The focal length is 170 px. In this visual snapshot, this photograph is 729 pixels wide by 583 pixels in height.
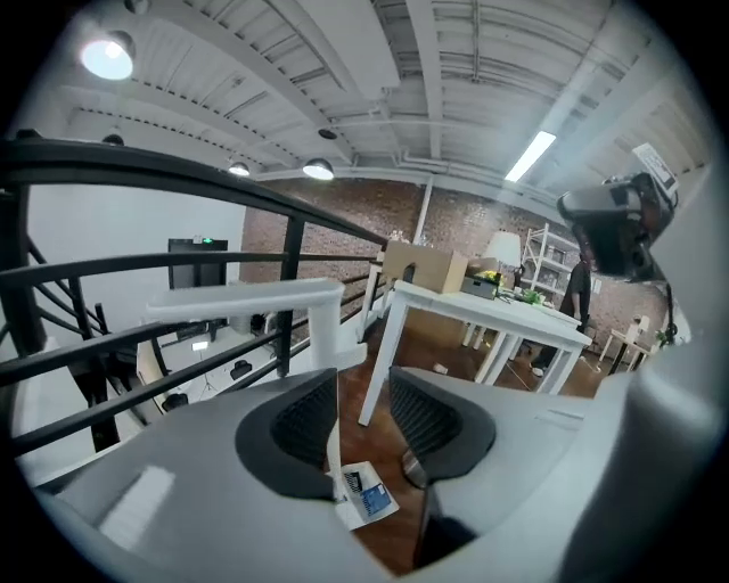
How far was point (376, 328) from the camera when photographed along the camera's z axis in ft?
6.25

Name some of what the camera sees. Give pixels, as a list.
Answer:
- dustpan (324, 334)

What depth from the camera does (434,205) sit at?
121.16 inches

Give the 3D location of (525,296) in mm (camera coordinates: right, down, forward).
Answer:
(1505, 93, 1271)

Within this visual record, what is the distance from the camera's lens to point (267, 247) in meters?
4.60

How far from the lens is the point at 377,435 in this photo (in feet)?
2.32

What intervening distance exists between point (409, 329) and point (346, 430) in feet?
4.98

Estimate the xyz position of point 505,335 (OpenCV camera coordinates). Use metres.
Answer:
(1.078, 0.376, 1.089)

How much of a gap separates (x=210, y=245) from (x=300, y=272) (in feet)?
9.97

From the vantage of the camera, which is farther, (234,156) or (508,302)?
(234,156)

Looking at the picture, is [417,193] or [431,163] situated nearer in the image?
[431,163]

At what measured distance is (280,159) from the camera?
350.8cm

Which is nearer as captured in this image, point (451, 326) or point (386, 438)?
point (386, 438)

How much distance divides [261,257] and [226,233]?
5746mm

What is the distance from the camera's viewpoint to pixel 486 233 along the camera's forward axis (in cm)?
282.6

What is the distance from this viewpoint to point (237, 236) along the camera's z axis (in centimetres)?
474.2

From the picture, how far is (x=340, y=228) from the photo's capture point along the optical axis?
942 millimetres

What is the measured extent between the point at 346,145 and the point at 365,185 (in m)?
0.94
